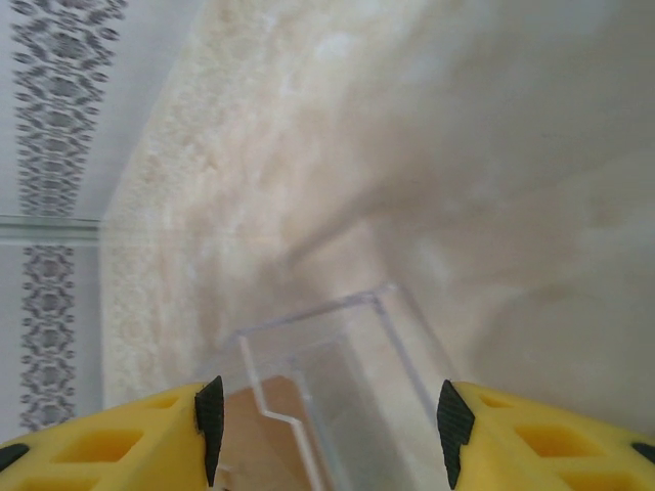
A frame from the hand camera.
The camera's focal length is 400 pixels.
<question>What is the depth value of pixel [213, 302]? Answer in inches.</question>
<answer>roughly 9.7 in</answer>
<question>Give the depth of pixel [336, 416] relative to the camera. Answer in inches.</question>
<answer>roughly 5.8 in</answer>
<question>Compute the depth of pixel [328, 397] in camera coordinates. Answer in inches.</question>
<answer>roughly 6.0 in</answer>
<question>quick q: pixel [281, 470] farther from cam than pixel [432, 273]? Reply YES or NO.</question>
<answer>YES</answer>
<question>what depth is pixel [155, 101] at
Answer in inches.</question>
<answer>roughly 14.6 in</answer>
<question>What depth does the camera see pixel [203, 289] at? Answer in inches.</question>
<answer>roughly 10.3 in</answer>
